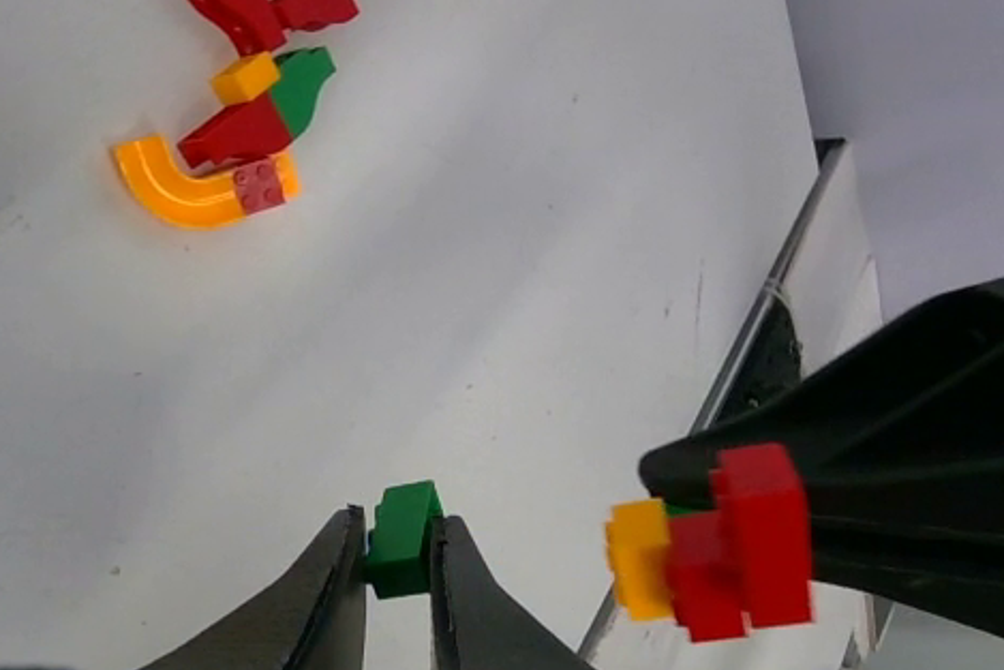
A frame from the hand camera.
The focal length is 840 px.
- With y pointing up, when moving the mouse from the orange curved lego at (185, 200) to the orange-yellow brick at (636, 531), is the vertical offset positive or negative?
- Negative.
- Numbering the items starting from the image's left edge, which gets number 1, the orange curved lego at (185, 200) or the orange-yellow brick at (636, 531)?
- The orange curved lego.
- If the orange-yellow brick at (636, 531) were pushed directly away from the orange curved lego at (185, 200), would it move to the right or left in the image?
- Right.
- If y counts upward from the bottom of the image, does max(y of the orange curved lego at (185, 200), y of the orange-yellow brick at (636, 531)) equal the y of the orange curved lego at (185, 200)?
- Yes.
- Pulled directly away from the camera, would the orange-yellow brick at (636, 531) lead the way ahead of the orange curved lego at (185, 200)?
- No.
